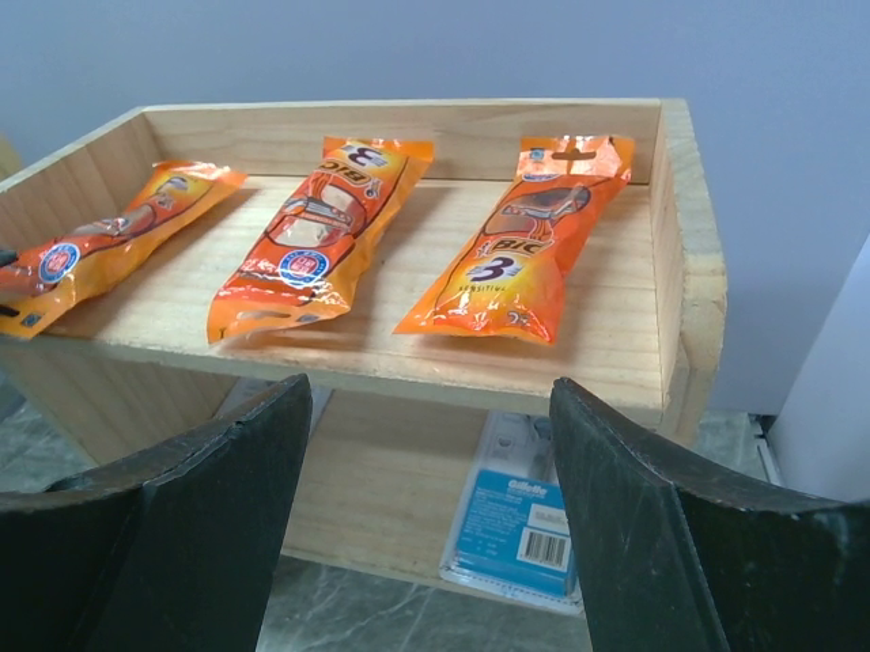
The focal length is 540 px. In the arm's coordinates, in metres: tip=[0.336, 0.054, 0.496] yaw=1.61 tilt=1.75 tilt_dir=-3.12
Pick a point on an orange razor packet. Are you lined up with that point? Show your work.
Orange razor packet: at (301, 272)
Going straight down, the gripper lands at: (450, 514)
Gap right in the picture ~ -0.071 m
Gap up in the picture ~ 0.116 m
Picture right, in the arm's axes = (cos(yaw), sin(yaw)) = (cos(1.61), sin(1.61)) = (-0.039, 0.999)
Picture up, in the arm's axes = (-sin(yaw), cos(yaw)) = (-0.999, -0.039)
Move = gap right * picture right + gap up * picture up = -0.071 * (-0.039, 0.999) + 0.116 * (-0.999, -0.039) = (-0.113, -0.075) m
Target = tip + move = (0.336, 0.054) + (-0.113, -0.075) = (0.223, -0.021) m
Length of the move = sqrt((-0.113)**2 + (-0.075)**2) = 0.136 m
Lined up (within 0.02 m)? 0.136 >= 0.02, so no
